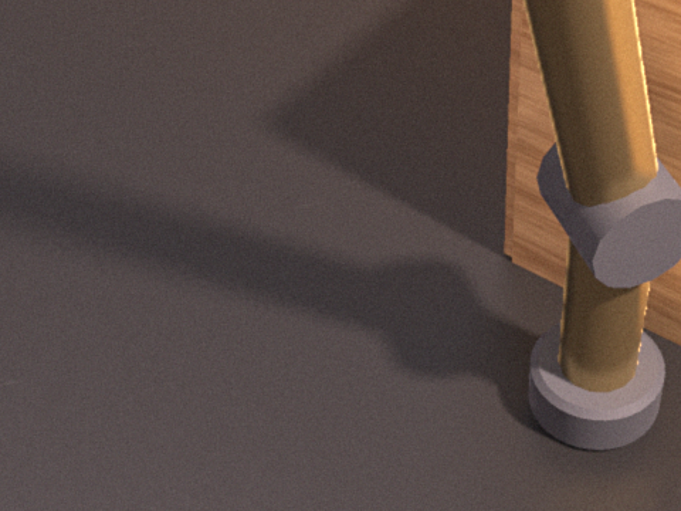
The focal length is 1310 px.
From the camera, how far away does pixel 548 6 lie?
0.504 meters

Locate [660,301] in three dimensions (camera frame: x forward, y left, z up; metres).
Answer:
(0.744, -0.183, -0.026)

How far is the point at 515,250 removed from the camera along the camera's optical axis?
2.629ft

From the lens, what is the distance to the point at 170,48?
3.214 feet

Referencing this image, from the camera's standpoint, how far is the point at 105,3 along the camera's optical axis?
102.3 cm

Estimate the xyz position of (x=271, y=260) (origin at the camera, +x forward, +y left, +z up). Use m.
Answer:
(0.826, 0.043, -0.003)

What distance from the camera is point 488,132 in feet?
2.932

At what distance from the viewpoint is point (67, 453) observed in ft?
2.418

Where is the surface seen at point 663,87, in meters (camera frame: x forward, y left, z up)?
(0.642, -0.160, 0.083)

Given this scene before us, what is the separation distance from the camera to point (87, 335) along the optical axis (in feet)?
2.607

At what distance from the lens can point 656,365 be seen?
2.311ft

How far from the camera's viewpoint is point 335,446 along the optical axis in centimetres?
72.7
